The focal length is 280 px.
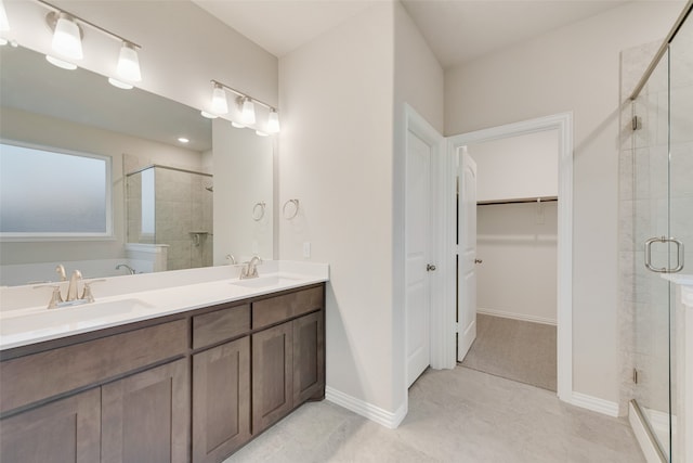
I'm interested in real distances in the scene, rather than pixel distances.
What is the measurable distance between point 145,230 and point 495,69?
2923 millimetres

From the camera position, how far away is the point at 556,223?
12.0 feet

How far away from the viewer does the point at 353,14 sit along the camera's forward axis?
1.90 metres

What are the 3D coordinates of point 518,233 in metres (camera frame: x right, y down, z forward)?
(2.40, 0.03, 3.87)

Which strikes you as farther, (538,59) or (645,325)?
(538,59)

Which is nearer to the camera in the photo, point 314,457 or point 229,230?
point 314,457

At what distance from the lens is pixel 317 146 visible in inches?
83.0

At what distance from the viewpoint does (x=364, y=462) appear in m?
1.49

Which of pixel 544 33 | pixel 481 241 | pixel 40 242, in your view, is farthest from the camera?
pixel 481 241

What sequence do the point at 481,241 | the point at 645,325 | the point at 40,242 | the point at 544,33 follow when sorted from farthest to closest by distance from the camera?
the point at 481,241 → the point at 544,33 → the point at 645,325 → the point at 40,242

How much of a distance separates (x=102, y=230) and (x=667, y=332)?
3.18m

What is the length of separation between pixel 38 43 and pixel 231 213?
1252mm

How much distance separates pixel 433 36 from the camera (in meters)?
2.18

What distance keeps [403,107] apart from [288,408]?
2.11m

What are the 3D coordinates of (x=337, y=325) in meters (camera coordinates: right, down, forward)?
(-0.07, 0.68, 2.00)

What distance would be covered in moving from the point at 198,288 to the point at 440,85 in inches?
102

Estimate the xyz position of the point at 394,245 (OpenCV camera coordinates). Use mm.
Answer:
(308, 90, 1772)

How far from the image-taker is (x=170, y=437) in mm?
1255

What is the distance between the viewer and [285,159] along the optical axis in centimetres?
231

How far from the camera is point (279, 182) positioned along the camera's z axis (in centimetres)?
235

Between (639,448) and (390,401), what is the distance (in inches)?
55.9

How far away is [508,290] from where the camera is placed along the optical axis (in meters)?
3.93

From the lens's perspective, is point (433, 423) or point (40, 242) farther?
point (433, 423)
